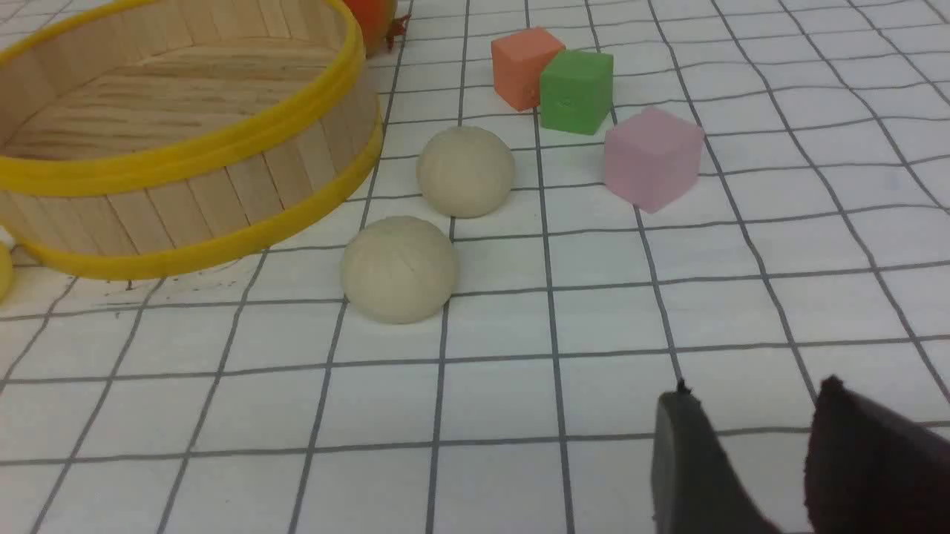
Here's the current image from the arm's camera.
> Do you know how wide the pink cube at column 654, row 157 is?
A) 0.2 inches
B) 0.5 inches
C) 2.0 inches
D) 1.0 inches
C)
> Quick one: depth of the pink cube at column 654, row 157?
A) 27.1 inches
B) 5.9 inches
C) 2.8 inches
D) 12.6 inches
D)
